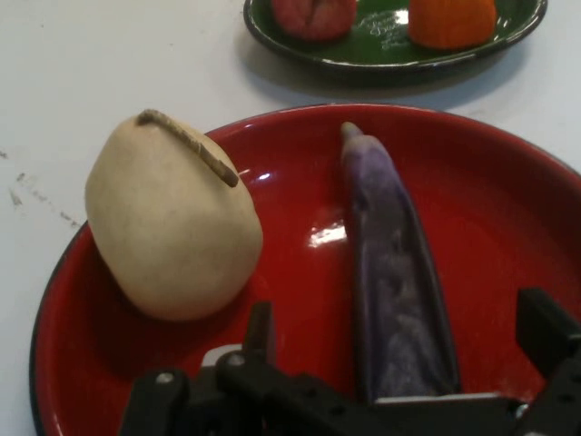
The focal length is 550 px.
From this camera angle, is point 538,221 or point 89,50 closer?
point 538,221

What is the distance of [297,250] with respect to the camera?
0.904 ft

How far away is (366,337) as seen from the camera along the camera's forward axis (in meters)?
0.20

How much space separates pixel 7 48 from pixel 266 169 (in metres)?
0.30

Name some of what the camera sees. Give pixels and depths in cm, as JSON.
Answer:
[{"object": "eggplant", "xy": [391, 282], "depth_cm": 21.2}]

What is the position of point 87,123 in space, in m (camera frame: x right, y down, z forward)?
(-0.139, -0.064, 0.377)

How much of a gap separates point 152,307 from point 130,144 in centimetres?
6.5

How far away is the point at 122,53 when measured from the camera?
0.45 metres

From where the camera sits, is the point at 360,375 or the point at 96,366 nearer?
the point at 360,375

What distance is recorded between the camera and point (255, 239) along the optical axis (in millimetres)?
230

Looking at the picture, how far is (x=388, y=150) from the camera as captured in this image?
0.30 meters

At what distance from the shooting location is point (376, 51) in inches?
16.34

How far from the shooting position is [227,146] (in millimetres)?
297

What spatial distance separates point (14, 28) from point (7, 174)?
222mm

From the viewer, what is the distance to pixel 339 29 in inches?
16.72

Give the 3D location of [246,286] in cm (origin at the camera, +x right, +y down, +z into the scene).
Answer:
(-2.1, 3.3, 26.2)

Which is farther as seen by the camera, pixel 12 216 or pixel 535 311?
pixel 12 216

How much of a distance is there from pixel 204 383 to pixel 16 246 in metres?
0.21
